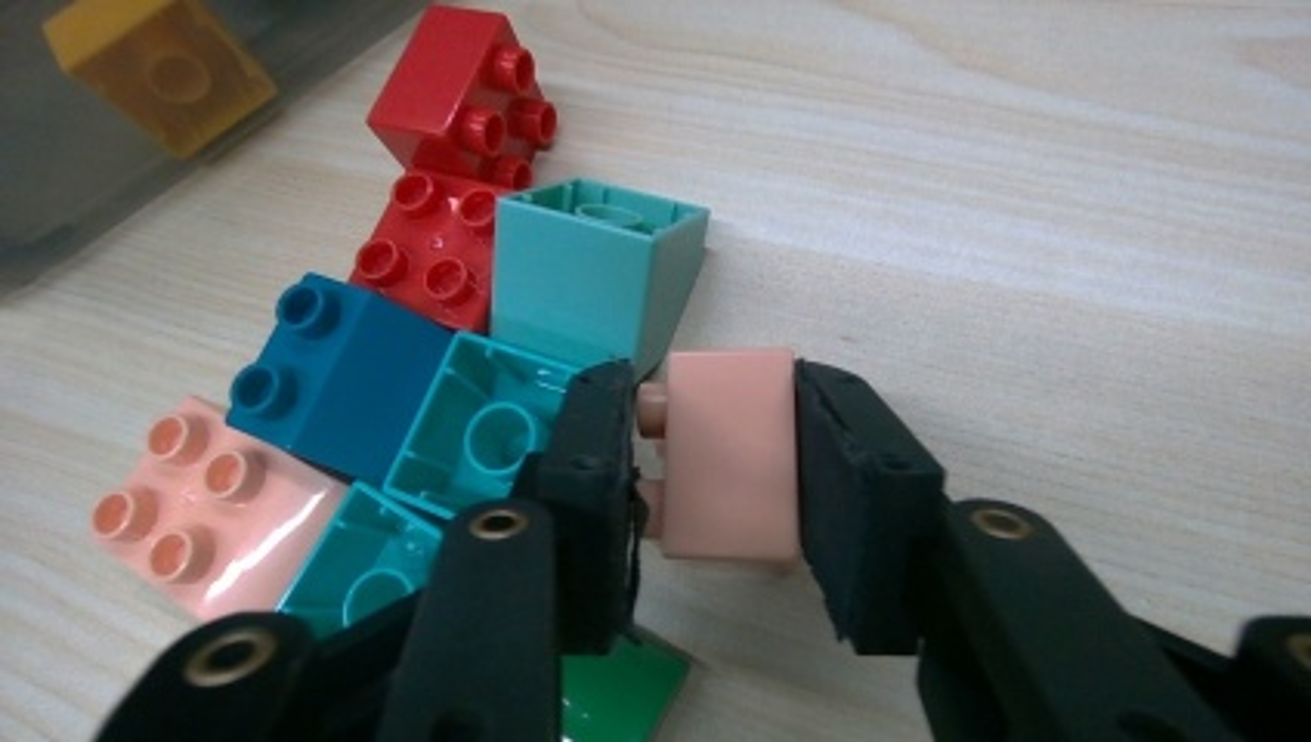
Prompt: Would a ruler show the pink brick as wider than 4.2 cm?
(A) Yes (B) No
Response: B

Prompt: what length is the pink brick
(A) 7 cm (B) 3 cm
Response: B

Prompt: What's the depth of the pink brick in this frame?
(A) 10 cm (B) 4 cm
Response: A

